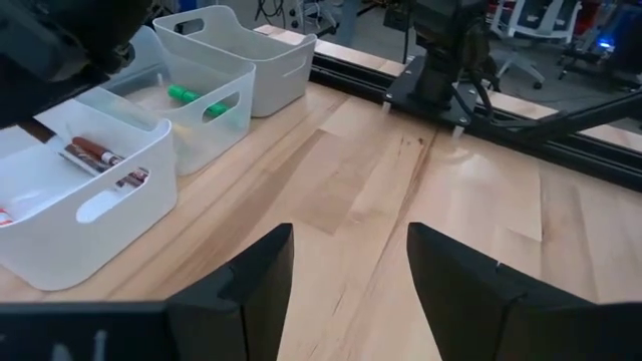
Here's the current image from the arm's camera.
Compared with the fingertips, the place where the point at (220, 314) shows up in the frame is lower.
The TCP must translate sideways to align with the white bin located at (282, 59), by 62 mm left.
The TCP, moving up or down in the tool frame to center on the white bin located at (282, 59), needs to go 62 mm up.
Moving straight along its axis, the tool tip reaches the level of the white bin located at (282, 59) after 330 mm.
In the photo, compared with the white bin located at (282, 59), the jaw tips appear lower.
